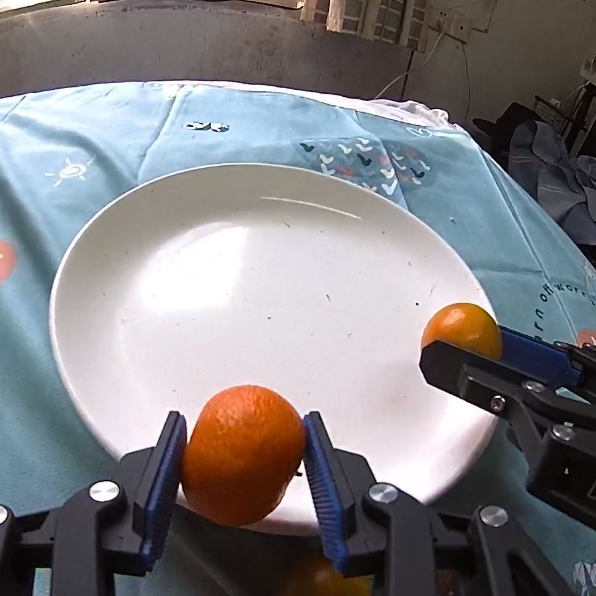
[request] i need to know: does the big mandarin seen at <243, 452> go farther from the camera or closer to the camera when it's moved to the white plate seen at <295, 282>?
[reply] farther
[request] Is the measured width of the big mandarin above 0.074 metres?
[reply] no
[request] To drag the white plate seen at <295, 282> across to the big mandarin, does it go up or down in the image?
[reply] down
